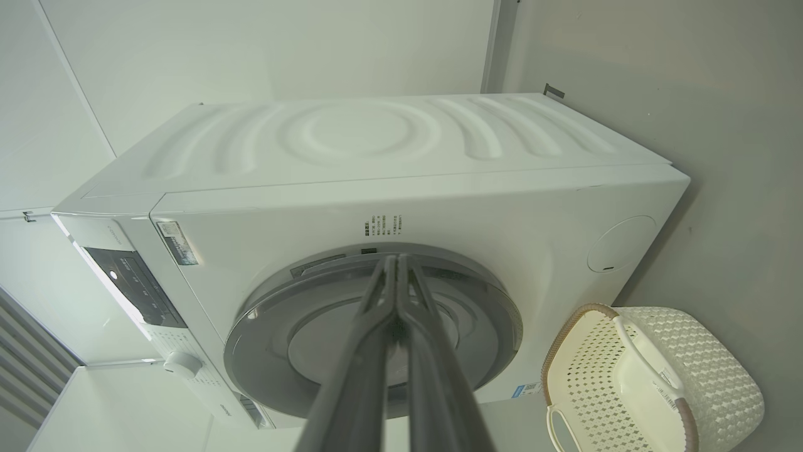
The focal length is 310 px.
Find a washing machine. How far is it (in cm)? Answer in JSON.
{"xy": [233, 226], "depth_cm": 34.7}
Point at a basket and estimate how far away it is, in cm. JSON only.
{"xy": [681, 405], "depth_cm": 31.5}
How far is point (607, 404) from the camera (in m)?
0.571
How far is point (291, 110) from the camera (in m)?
0.569
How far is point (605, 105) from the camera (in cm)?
58.8
